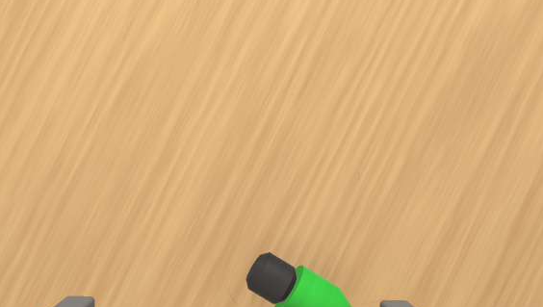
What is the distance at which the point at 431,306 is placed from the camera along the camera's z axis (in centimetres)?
17.0

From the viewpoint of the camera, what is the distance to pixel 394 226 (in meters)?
0.170

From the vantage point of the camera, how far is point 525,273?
174 mm

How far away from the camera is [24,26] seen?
0.160 meters

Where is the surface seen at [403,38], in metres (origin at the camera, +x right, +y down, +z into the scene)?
(0.047, -0.041, 0.173)

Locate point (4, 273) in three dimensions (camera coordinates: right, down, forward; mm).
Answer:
(-93, 42, 156)

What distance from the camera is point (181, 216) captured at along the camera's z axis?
0.534 ft

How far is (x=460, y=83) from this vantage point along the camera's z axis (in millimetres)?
174

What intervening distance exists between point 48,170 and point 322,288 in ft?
0.334

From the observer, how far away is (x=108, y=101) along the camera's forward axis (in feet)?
0.531

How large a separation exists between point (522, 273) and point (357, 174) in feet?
0.235

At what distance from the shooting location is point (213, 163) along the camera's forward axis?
0.540ft
